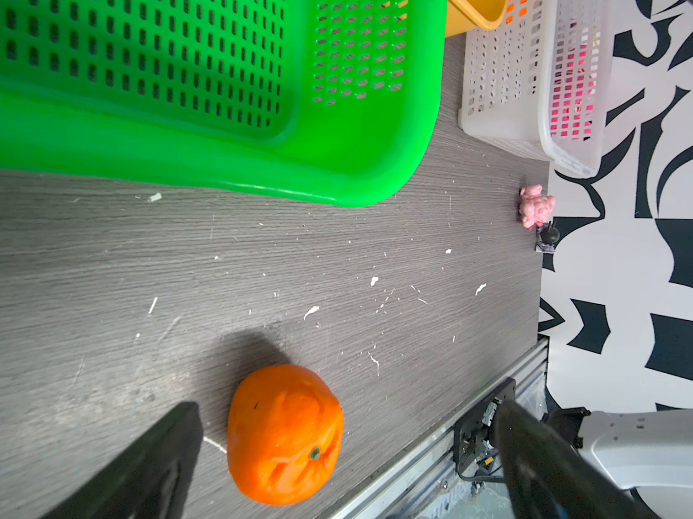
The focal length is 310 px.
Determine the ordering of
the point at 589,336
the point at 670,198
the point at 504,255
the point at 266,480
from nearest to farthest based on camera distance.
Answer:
the point at 266,480
the point at 504,255
the point at 670,198
the point at 589,336

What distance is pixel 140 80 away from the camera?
153 millimetres

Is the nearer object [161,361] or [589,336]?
[161,361]

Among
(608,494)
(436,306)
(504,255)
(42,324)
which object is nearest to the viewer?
(608,494)

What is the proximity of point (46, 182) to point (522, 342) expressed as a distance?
69.6 cm

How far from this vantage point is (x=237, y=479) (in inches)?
6.99

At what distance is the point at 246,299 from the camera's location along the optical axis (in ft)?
0.691

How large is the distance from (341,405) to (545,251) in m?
0.511

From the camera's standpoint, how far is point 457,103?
36.6cm

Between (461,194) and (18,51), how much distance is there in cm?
39.3

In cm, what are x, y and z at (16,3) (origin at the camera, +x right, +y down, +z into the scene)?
(-13.8, -10.0, 12.1)

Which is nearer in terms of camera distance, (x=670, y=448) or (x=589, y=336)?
(x=670, y=448)

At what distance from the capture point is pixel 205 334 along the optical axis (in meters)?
0.195

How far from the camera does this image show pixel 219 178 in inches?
3.73

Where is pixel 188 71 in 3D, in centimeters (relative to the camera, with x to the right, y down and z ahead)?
(-8.9, -9.9, 16.7)

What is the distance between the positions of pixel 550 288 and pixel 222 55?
0.764 m

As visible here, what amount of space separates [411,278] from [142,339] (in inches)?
9.90

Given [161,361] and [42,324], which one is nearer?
[42,324]

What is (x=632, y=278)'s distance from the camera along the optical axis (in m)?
0.599

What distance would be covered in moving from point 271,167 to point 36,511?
19.5 cm

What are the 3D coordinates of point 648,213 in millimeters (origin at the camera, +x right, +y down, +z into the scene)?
(559, -80, 575)

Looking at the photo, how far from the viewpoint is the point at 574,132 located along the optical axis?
0.459 meters

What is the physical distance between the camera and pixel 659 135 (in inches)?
21.90
